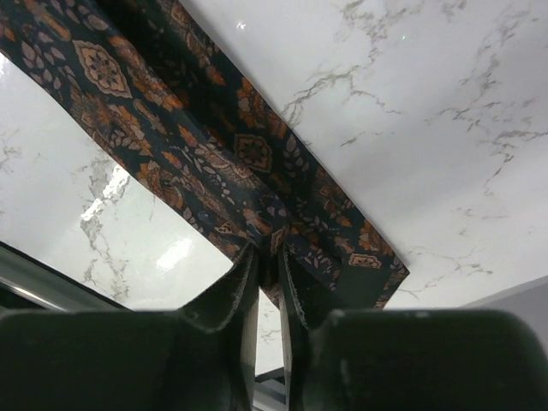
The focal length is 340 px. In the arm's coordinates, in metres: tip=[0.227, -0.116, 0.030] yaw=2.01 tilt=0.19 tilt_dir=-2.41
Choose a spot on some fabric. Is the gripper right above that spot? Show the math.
Fabric: pixel (130, 66)
Where the gripper would land: (268, 252)
Offset right in the image: about -0.049 m
Offset up in the image: about 0.075 m
Image right, in the arm's axes = (cos(yaw), sin(yaw)) = (cos(2.01), sin(2.01)) = (-0.425, 0.905)
Image up, in the arm's axes = (-sin(yaw), cos(yaw)) = (-0.905, -0.425)
Move = offset right * image right + offset up * image up = -0.049 * (-0.425, 0.905) + 0.075 * (-0.905, -0.425) = (-0.047, -0.076) m
Goal = tip + move = (0.227, -0.116) + (-0.047, -0.076) = (0.180, -0.192) m
Length of the move = sqrt((-0.047)^2 + (-0.076)^2) = 0.089 m
Lined up (within 0.02 m)? 0.089 >= 0.02, so no
